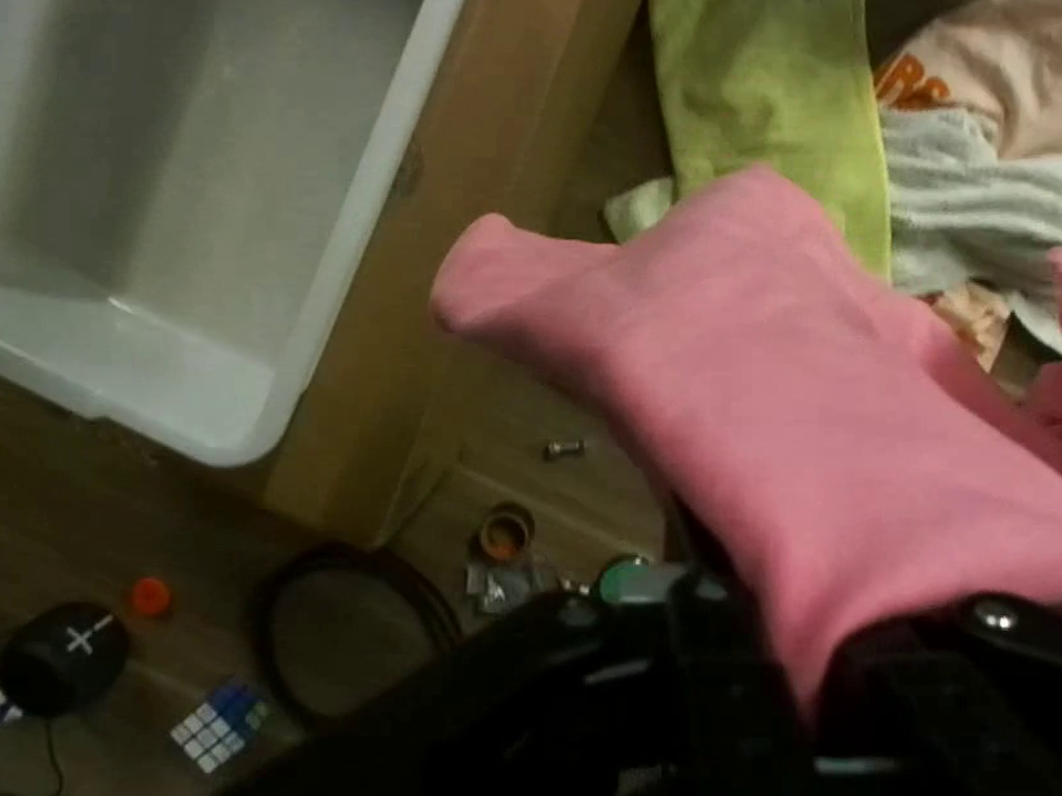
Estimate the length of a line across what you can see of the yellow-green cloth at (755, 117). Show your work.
Actual size: about 15.6 cm
Edges: (667, 127), (875, 104)
Size in the image = sqrt((875 - 667)^2 + (127 - 104)^2) = 209 px
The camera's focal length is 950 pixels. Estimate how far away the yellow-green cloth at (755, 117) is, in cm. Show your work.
Depth = focal length * actual size / size in the image = 950 * 15.6 / 209 = 70.9 cm
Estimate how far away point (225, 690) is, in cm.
93.2
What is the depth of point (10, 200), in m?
0.565
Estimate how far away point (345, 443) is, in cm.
57.9
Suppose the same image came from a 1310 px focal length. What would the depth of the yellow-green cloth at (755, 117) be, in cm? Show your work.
Depth = focal length * actual size / size in the image = 1310 * 15.6 / 209 = 97.8 cm
